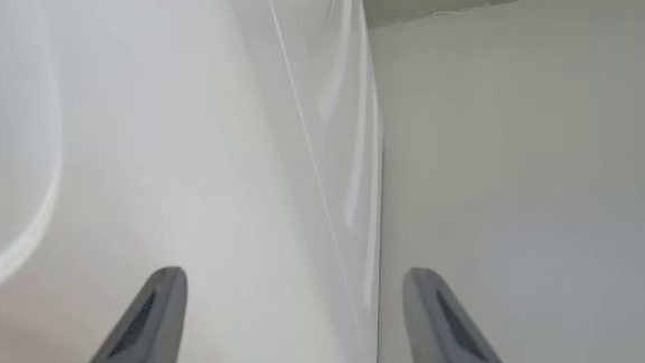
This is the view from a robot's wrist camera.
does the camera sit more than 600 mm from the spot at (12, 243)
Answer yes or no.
no
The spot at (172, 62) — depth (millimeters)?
195 mm
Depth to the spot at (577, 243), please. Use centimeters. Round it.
51 cm
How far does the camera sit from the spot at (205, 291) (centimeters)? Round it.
29 cm
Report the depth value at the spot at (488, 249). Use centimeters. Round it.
53 cm
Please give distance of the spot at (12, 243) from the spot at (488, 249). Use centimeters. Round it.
41 cm
